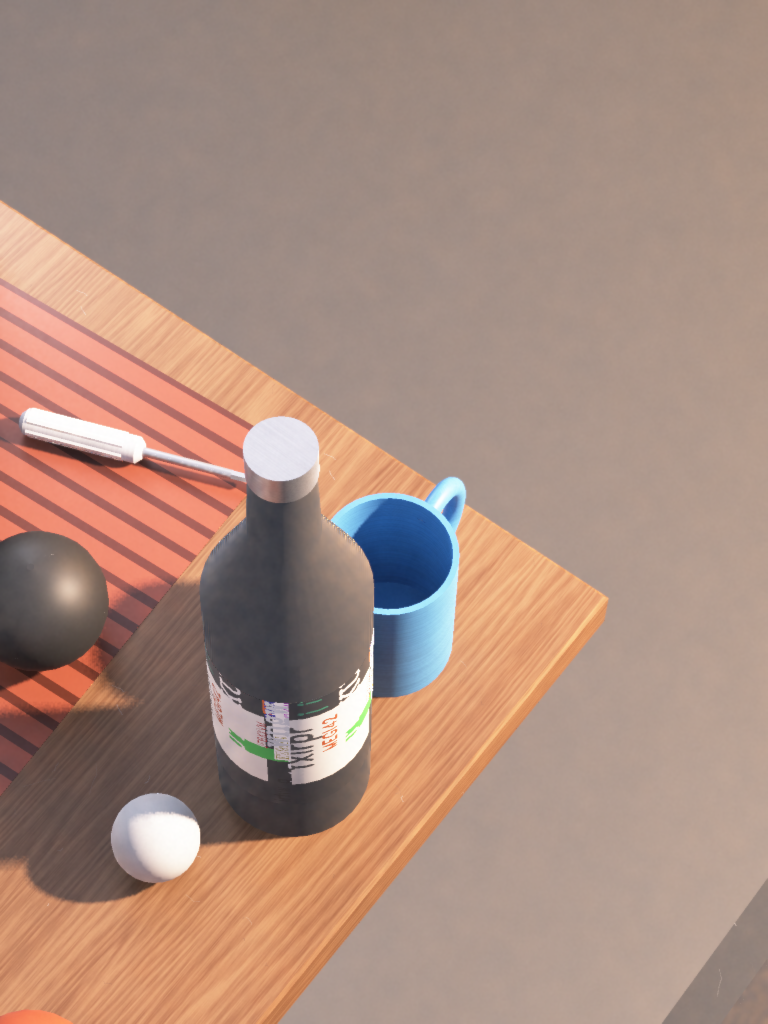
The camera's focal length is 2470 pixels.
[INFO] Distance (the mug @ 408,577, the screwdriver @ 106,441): 0.18 m
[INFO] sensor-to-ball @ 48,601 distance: 1.21 m
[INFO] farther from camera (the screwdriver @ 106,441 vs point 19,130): Point 19,130
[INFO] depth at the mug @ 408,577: 1.28 m
